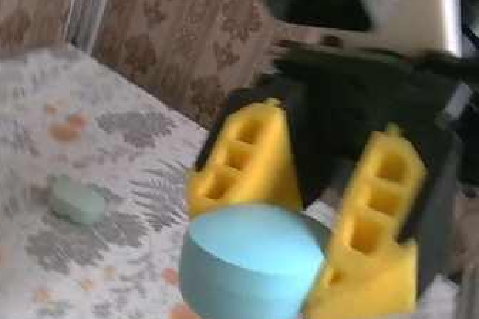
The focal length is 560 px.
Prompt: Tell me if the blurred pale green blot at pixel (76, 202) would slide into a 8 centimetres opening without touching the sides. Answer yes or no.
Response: yes

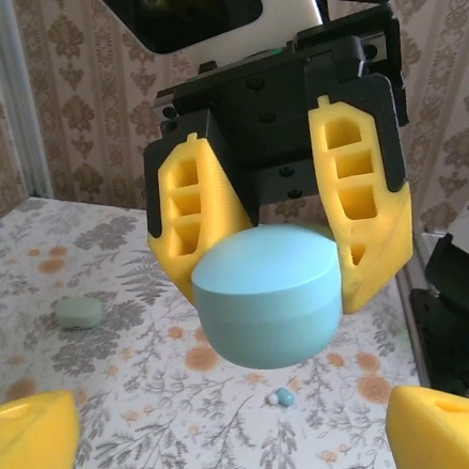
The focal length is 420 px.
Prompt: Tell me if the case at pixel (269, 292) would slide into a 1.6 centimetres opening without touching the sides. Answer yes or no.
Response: no

